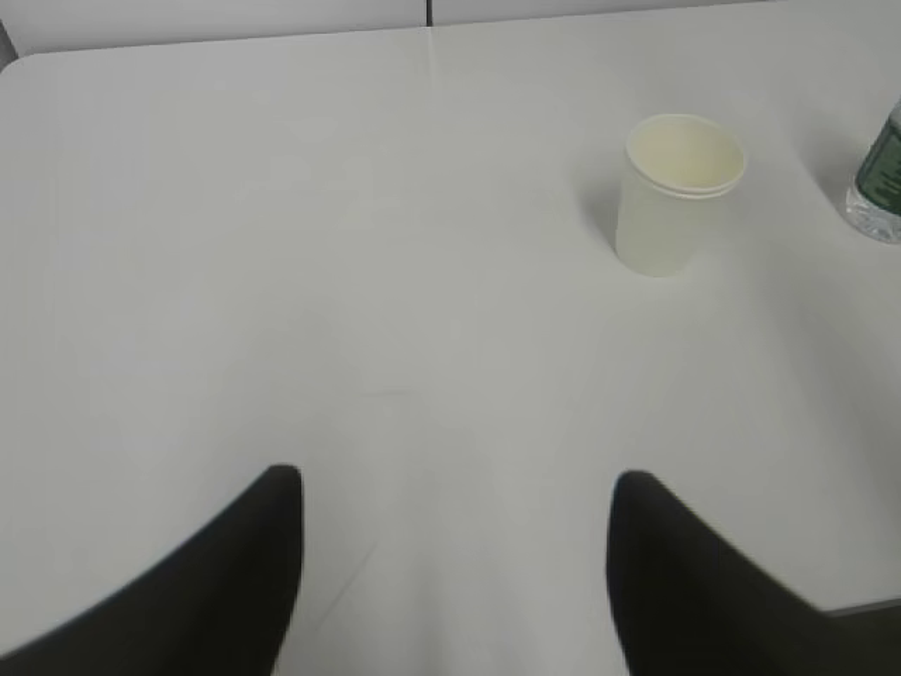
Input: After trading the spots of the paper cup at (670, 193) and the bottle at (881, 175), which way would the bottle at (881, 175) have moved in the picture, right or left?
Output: left
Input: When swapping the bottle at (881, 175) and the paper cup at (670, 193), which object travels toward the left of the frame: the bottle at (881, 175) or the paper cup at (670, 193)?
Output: the bottle
